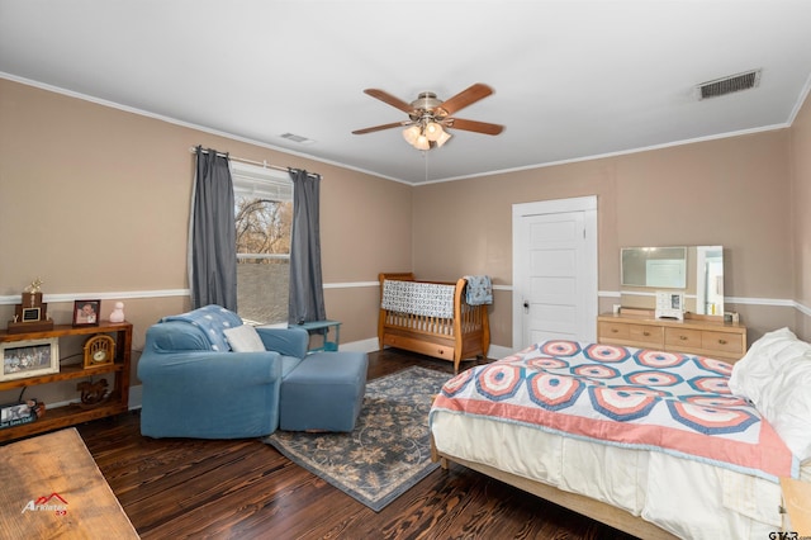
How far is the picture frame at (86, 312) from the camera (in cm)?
282.6
